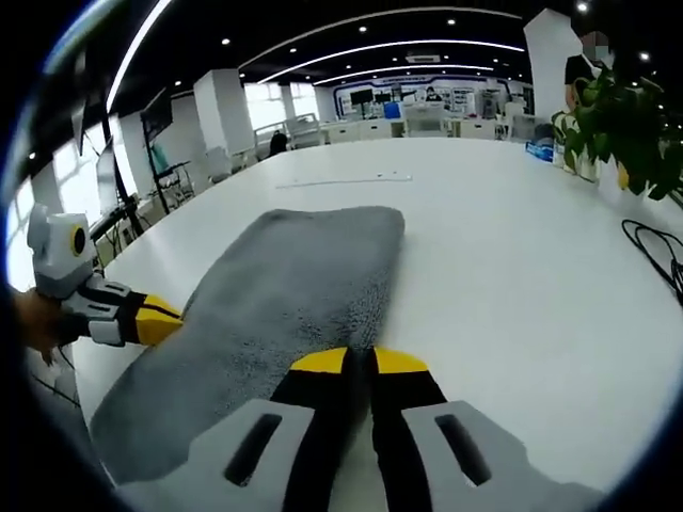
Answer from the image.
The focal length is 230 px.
Range to pixel (281, 140)? Report lengths in cm.
247.1

Is it pixel (282, 61) or pixel (294, 245) that's farther from the camera?
pixel (282, 61)

Along the viewing direction, how far away is pixel (171, 304)? Report lengths in cm.
18.9

Please report the distance between the lens and pixel (379, 75). Report lengths in cm.
524.1

Judging from the image, how far is pixel (281, 140) from pixel (379, 75)? Report lengths in cm.
500.2

Which is closer: pixel (356, 159), pixel (228, 376)?
pixel (228, 376)

